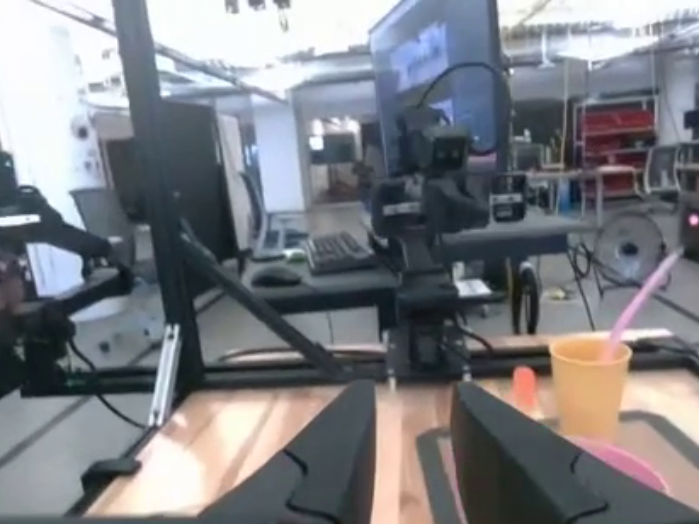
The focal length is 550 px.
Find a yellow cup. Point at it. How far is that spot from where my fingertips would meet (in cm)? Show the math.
Where the fingertips would meet: at (415, 404), depth: about 10.9 cm
Yellow cup: at (589, 380), depth: about 56.0 cm
Forward = object depth - fingertip depth = 56.0 - 10.9 = 45.1 cm
Right of the fingertips: about 22.1 cm
Down from the fingertips: about 5.3 cm
Total distance = sqrt(forward^2 + right^2 + down^2) = sqrt(45.1^2 + 22.1^2 + 5.3^2) = 50.5 cm
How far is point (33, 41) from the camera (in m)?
3.556
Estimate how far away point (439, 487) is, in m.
0.552
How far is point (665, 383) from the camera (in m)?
0.735
